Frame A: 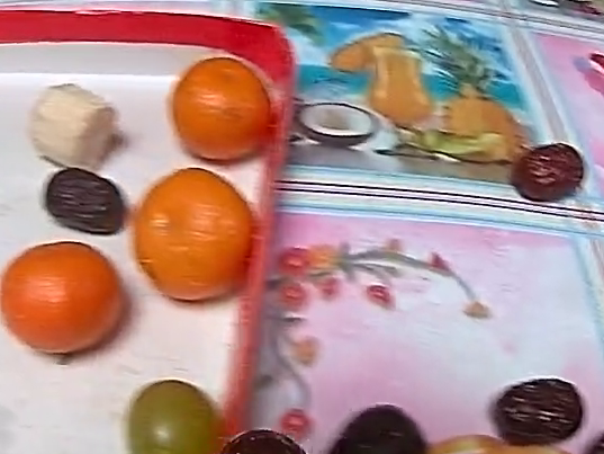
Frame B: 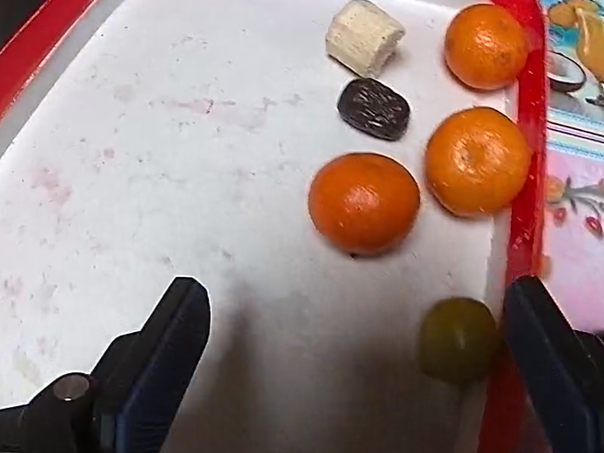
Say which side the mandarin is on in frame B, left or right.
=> right
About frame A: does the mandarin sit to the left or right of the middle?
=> left
